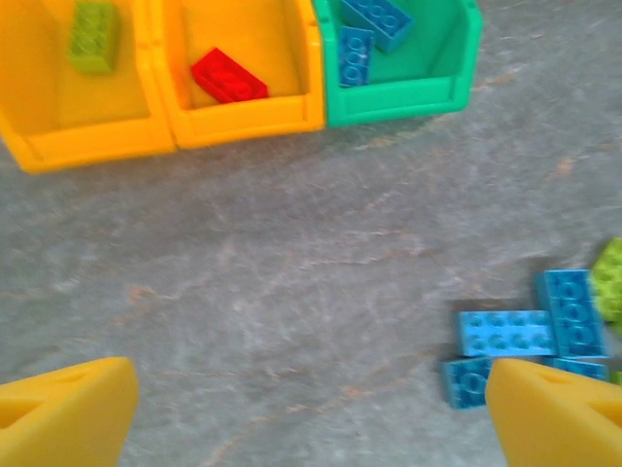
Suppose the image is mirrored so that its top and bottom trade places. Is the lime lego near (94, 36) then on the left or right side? left
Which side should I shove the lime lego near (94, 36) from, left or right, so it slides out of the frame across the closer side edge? right
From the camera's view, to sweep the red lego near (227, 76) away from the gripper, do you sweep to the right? no
